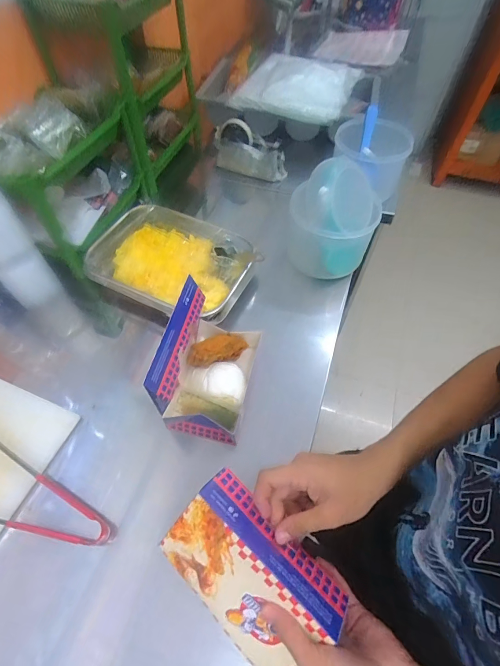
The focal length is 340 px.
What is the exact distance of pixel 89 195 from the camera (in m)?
0.746

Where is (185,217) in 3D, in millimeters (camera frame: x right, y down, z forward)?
(-132, -235, 696)

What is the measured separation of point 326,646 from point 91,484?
35.9 centimetres

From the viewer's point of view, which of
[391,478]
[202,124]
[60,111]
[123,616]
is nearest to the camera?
[391,478]

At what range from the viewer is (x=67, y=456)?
50.9 centimetres

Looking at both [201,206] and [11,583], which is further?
[201,206]

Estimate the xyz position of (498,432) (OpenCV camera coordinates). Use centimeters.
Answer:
(18.4, 7.4, 25.4)

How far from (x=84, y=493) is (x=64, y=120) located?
63.5 centimetres

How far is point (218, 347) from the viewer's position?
1.759 ft

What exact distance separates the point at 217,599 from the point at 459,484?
27.0cm

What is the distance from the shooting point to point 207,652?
15.13 inches

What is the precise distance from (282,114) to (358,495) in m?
0.932

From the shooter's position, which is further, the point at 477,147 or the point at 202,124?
the point at 477,147

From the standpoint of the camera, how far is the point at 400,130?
839 mm

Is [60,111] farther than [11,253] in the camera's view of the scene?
Yes

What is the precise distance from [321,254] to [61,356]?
60.1 centimetres

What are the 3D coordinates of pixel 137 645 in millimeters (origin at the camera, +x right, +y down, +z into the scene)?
(-127, 352, 386)

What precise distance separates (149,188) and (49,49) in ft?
0.965

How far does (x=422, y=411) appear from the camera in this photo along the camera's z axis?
1.302ft

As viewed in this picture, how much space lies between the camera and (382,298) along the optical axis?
80.08 inches

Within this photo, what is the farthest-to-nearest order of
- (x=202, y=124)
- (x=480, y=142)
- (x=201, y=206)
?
1. (x=480, y=142)
2. (x=201, y=206)
3. (x=202, y=124)

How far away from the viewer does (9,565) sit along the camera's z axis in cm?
43.1

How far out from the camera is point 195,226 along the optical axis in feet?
2.271
